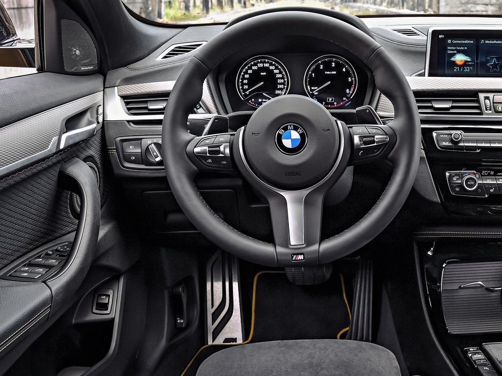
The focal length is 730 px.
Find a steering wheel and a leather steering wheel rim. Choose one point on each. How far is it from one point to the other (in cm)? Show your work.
Steering wheel: at (292, 148), depth ≈ 100.5 cm
Leather steering wheel rim: at (268, 31), depth ≈ 102.0 cm
Offset across the image ≈ 16.7 cm
Depth offset = 102.0 - 100.5 = 1.5 cm
Distance = √(offset across the image² + depth offset²) = √(16.7² + 1.5²) = 16.8 cm
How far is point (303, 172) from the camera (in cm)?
100.4
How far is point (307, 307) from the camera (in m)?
1.497
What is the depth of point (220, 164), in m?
1.026
